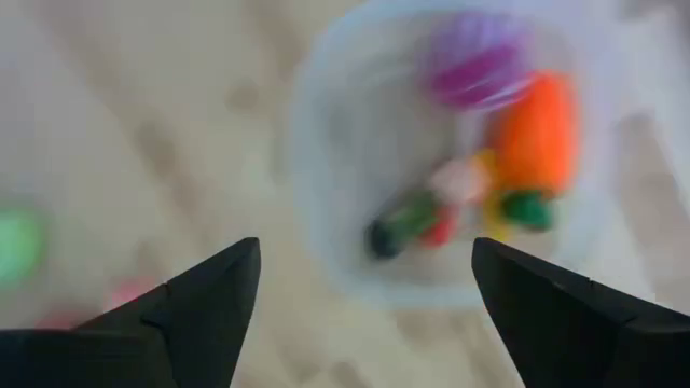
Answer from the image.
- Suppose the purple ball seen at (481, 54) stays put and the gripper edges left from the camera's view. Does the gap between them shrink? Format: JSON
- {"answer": "no"}
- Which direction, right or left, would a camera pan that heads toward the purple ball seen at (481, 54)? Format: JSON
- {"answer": "right"}
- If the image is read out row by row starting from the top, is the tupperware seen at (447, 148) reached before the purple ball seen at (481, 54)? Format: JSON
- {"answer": "no"}
